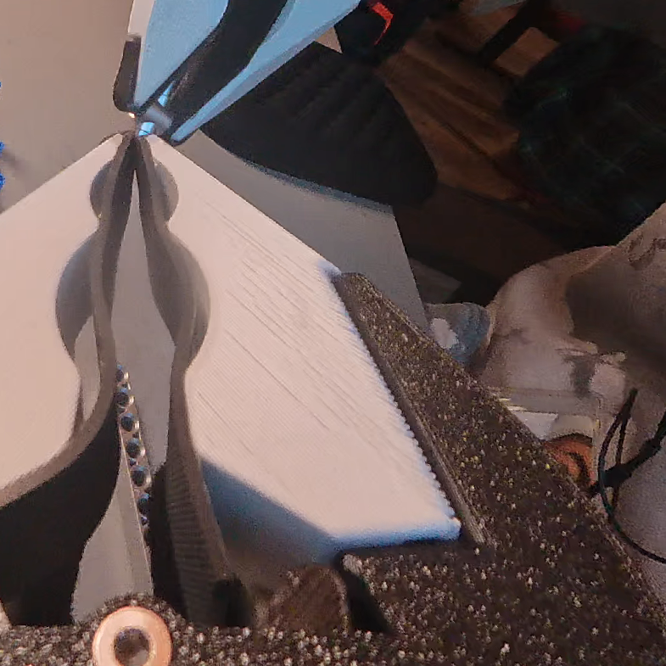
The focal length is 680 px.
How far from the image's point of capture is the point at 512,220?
59.3 centimetres

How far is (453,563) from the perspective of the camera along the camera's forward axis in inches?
2.83

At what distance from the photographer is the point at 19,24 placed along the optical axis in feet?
0.912

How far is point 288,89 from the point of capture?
370mm

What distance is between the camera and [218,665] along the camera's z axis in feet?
0.182

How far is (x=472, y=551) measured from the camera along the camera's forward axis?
0.241 feet

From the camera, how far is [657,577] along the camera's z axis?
283mm

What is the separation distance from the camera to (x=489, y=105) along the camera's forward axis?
120.17 inches
